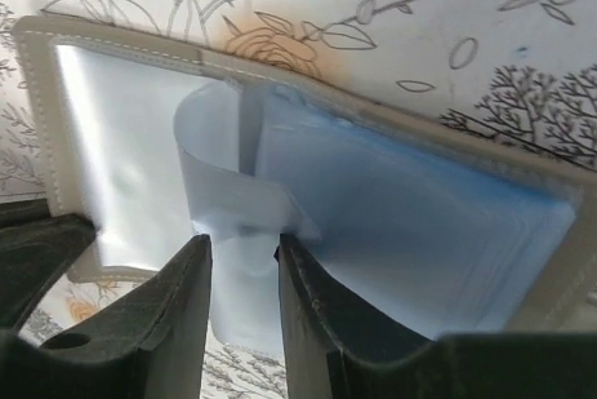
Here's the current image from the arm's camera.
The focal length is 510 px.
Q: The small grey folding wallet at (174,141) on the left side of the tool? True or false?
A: true
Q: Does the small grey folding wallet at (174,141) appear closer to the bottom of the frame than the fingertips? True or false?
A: false
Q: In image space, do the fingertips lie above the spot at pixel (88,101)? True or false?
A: false
